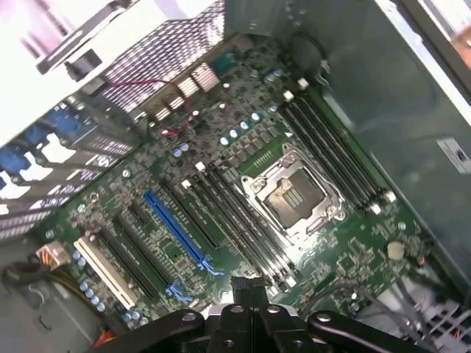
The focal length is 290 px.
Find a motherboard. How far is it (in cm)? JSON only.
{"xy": [259, 187], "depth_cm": 30.4}
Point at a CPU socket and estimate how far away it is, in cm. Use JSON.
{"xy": [291, 194], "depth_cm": 31.0}
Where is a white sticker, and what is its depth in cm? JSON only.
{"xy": [455, 154], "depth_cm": 20.5}
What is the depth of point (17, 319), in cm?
22.7
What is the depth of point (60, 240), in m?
0.301
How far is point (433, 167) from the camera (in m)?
0.237
